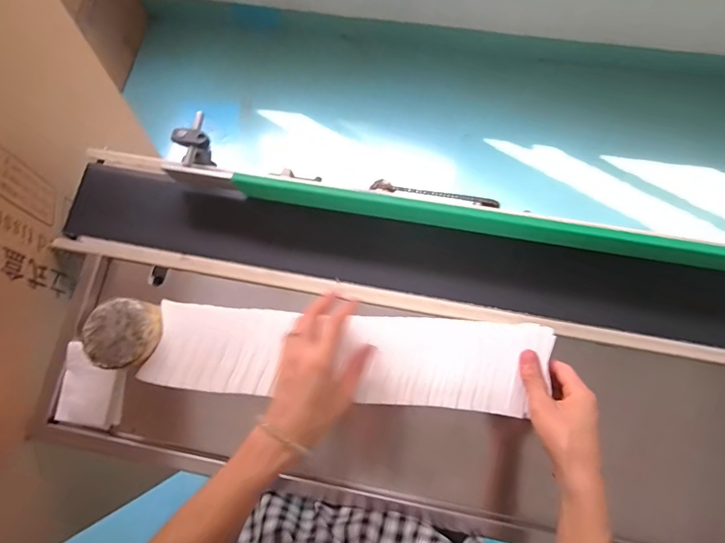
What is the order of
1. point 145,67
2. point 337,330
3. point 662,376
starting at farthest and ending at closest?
point 145,67, point 662,376, point 337,330

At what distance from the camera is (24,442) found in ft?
1.647

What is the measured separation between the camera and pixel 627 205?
5.005 feet

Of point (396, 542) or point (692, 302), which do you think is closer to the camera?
point (396, 542)

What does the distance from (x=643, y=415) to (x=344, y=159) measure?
1499 mm

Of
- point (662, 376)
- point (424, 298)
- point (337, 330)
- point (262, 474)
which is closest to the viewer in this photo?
point (262, 474)

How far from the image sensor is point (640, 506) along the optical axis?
80.3cm

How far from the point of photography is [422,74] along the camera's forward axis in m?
1.755

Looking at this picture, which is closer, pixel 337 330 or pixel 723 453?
pixel 337 330

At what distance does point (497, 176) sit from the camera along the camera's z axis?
1.795 m

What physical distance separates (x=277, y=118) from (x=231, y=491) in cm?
161.2

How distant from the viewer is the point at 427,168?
1.939 m

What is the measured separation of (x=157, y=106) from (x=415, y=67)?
1.091 meters

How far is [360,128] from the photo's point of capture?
1.894 m

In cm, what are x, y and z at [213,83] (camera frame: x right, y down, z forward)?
(-62.6, -79.3, 168.8)

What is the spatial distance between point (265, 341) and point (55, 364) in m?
0.293

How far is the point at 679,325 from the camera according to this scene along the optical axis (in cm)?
86.6

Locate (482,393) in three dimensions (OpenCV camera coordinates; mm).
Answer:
(135, 138, 452)

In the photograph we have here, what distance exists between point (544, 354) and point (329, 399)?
0.833 feet

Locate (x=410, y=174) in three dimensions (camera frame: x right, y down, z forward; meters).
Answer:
(0.236, -0.473, 1.960)

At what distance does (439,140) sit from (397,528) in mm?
1710

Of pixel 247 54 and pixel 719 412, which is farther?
pixel 247 54

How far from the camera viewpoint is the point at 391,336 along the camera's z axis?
0.468 m
